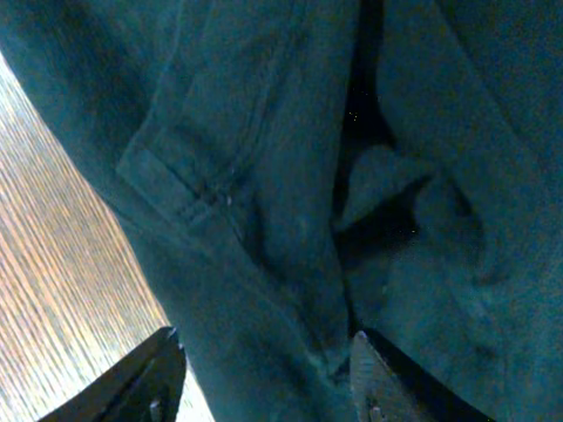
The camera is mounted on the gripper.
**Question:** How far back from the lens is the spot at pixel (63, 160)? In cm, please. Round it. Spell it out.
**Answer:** eleven centimetres

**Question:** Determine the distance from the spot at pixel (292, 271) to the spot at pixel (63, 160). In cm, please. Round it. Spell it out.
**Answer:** eight centimetres

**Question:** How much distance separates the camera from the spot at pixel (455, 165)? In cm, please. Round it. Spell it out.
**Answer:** eleven centimetres

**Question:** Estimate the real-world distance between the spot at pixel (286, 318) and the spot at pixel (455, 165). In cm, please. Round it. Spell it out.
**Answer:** seven centimetres

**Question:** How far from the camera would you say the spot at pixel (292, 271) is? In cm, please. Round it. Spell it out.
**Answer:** eleven centimetres

